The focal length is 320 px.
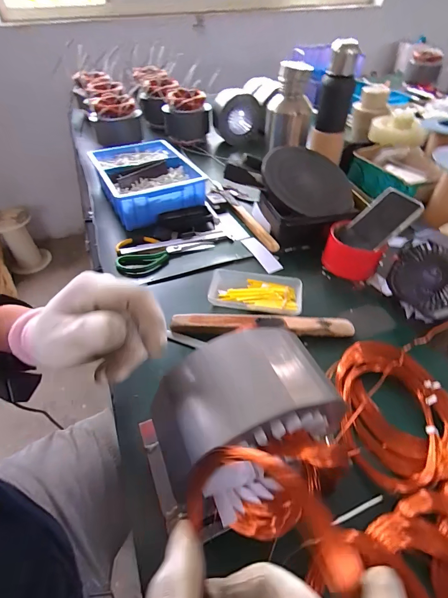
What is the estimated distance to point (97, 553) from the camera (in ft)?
1.520

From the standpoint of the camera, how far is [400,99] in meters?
1.176

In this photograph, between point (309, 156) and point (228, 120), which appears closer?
point (309, 156)

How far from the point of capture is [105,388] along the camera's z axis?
1.278 metres

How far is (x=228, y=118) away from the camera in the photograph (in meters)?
1.043

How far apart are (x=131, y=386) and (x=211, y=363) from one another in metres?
0.230

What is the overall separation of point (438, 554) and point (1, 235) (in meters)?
1.929

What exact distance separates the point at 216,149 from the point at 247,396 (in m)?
1.056

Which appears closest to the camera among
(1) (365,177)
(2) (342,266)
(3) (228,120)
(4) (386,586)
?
(4) (386,586)

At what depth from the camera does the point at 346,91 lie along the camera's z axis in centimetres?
72.1

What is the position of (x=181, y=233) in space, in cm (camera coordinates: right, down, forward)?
(-8.9, -13.6, 67.7)

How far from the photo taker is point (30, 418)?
4.112 ft

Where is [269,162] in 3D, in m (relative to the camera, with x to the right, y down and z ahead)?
(0.097, -0.290, 0.687)

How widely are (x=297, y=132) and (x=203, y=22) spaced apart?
1.038 meters

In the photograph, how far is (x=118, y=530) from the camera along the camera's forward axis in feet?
1.756

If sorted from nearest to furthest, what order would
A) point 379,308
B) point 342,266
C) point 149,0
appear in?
point 379,308 < point 342,266 < point 149,0

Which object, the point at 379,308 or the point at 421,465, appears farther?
the point at 379,308

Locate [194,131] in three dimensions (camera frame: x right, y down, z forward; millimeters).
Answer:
(-104, -580, 1127)

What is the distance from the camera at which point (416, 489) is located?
0.339 meters

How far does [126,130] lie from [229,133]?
448mm

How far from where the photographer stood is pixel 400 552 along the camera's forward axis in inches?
11.85

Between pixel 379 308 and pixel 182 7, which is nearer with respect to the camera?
pixel 379 308

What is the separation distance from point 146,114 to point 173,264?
30.94 inches
